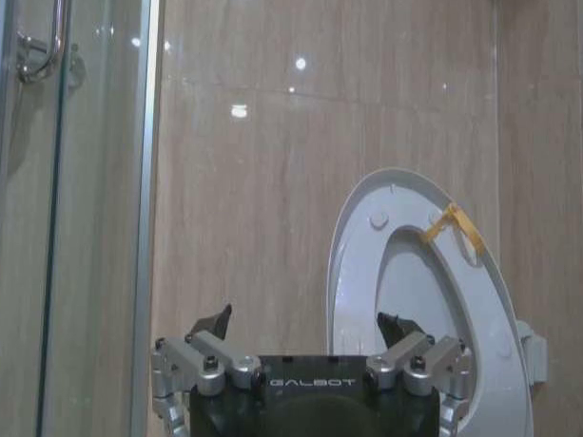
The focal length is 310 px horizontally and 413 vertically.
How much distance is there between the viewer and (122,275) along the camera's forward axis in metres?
0.773

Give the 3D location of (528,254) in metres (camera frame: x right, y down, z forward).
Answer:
(0.701, 0.079, 0.907)

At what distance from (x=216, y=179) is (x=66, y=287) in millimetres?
437

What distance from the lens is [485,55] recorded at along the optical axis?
1034 mm

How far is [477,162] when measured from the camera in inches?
39.03

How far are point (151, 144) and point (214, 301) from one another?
362 mm

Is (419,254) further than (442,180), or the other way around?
(442,180)

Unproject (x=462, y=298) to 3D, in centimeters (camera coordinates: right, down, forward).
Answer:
(34.0, 12.0, 61.1)

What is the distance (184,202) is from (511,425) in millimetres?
827

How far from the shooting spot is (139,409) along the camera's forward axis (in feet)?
2.594

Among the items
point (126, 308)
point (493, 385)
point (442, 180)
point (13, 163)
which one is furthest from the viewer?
point (442, 180)

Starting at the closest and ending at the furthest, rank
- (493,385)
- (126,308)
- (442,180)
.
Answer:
(493,385) < (126,308) < (442,180)

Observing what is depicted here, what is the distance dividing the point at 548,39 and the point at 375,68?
0.479 meters

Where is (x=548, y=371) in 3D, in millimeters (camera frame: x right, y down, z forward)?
(691, 310, 821)

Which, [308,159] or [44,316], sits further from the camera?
[308,159]

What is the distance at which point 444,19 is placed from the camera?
3.341ft

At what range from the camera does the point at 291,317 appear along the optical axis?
34.68 inches

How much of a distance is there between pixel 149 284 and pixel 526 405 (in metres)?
0.860

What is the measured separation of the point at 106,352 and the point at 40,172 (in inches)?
15.25

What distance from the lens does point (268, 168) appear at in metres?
0.898

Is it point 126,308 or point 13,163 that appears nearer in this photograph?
point 13,163

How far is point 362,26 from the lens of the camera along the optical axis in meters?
0.969

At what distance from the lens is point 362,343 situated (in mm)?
550
